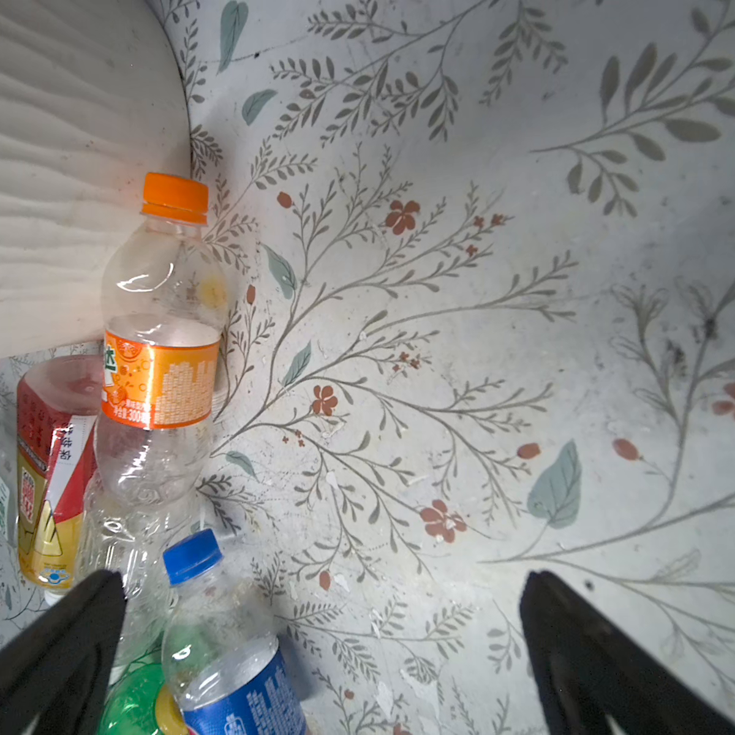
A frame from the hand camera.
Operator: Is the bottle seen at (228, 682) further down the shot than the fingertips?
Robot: Yes.
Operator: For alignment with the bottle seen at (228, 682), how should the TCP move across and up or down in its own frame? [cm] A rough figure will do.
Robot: The gripper should go 5 cm left and 14 cm down.
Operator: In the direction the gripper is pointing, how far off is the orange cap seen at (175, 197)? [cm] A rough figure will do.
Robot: 14 cm or so.
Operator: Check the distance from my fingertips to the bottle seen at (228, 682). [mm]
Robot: 159 mm, roughly.
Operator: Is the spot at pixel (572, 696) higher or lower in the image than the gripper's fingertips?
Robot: In the image, the spot at pixel (572, 696) appears lower than the gripper's fingertips.
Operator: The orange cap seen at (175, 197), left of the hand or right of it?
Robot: Left.
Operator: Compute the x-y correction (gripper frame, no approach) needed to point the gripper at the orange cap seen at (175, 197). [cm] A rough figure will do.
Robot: You'd move 7 cm left and 6 cm up.
